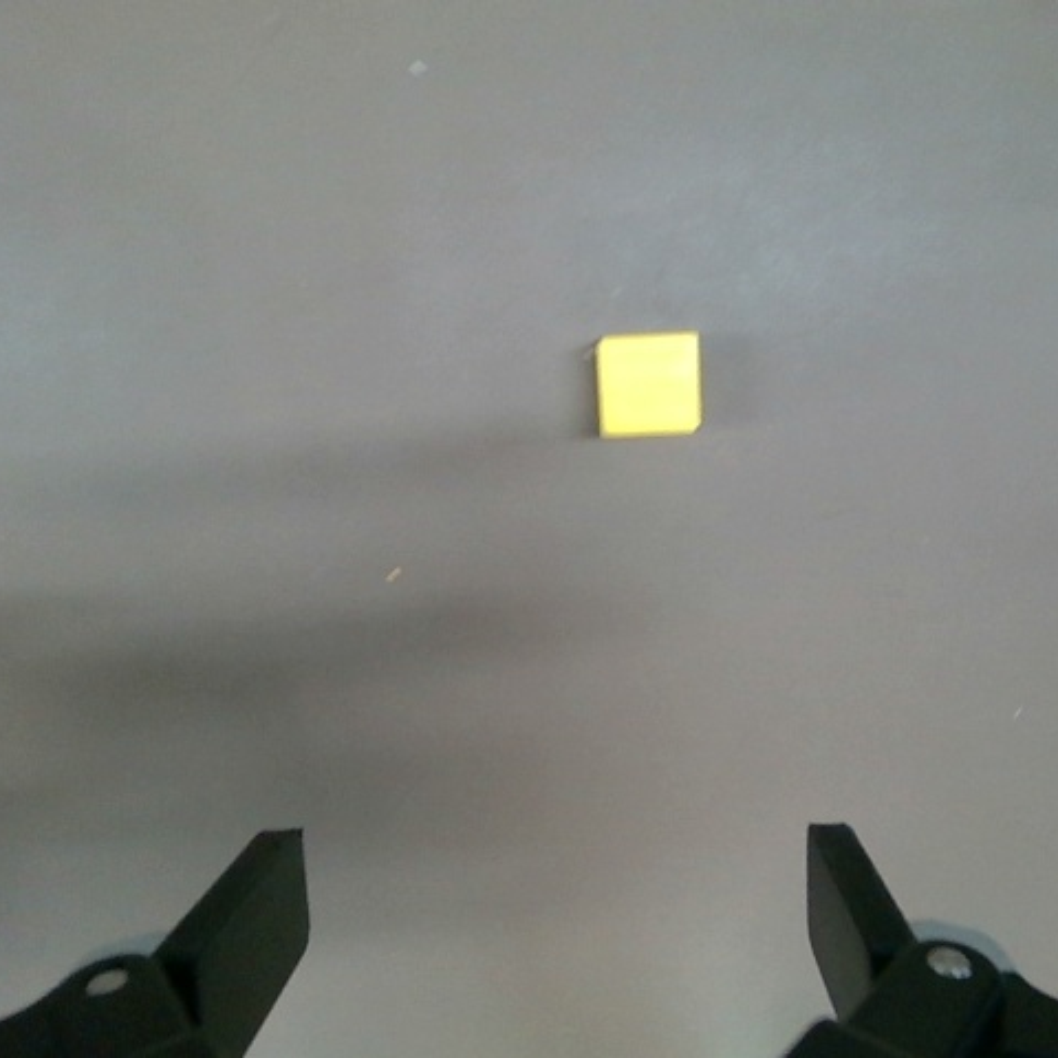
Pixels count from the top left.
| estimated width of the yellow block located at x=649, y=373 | 5.2 cm. |
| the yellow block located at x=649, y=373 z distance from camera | 44.1 cm. |
